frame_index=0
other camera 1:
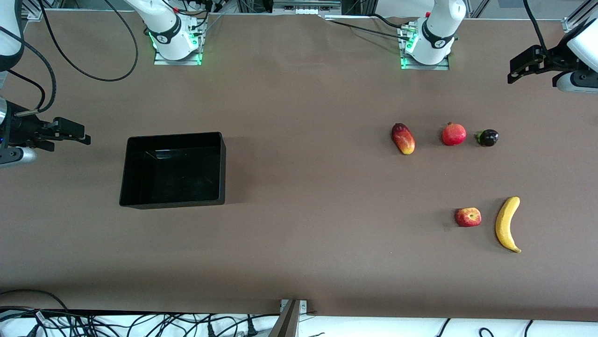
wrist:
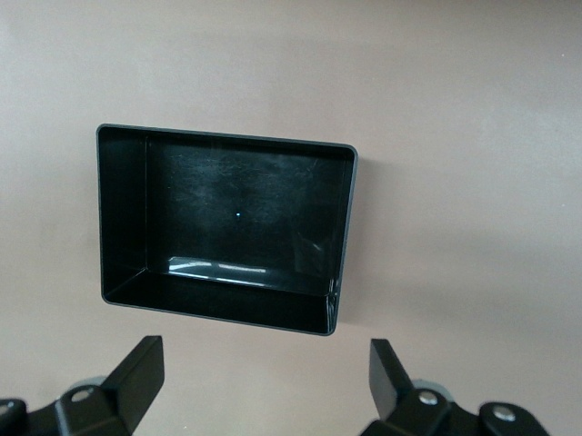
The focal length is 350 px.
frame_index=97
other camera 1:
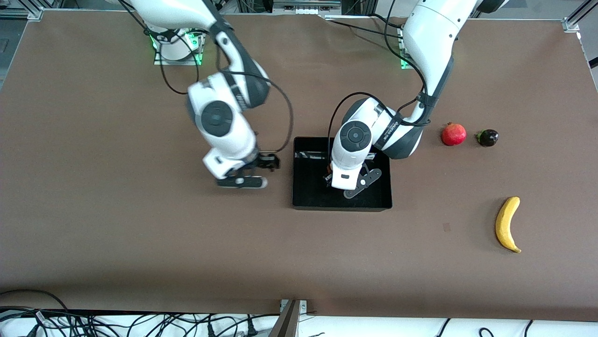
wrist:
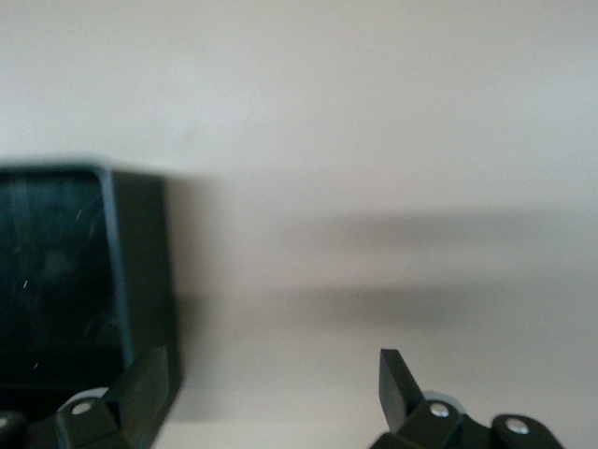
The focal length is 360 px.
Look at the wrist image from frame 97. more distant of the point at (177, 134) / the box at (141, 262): the point at (177, 134)
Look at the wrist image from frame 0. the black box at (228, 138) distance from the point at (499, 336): 48.4 centimeters
